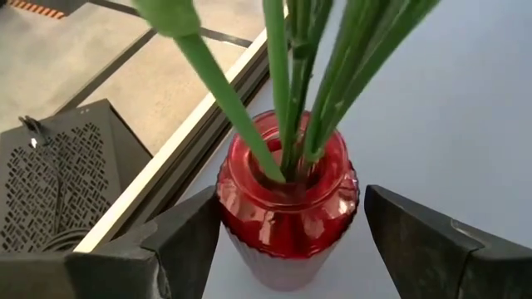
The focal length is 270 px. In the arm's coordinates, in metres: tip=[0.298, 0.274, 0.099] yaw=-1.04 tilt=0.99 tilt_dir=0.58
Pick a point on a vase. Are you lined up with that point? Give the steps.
Vase: at (287, 203)
Going straight down, the gripper lands at: (293, 199)
Gap right in the picture ≈ -0.002 m
Gap up in the picture ≈ -0.014 m
Picture right, in the arm's axes = (cos(yaw), sin(yaw)) = (cos(-1.04), sin(-1.04)) = (0.506, -0.862)
Picture up, in the arm's axes = (-sin(yaw), cos(yaw)) = (0.862, 0.506)
Move = gap right · picture right + gap up · picture up = -0.002 · (0.506, -0.862) + (-0.014) · (0.862, 0.506) = (-0.013, -0.005) m
New position = tip + move = (0.298, 0.274) + (-0.013, -0.005) = (0.285, 0.269) m
Distance to move = √((-0.013)² + (-0.005)²) = 0.014 m
Lined up (within 0.02 m)? 0.014 < 0.02, so yes
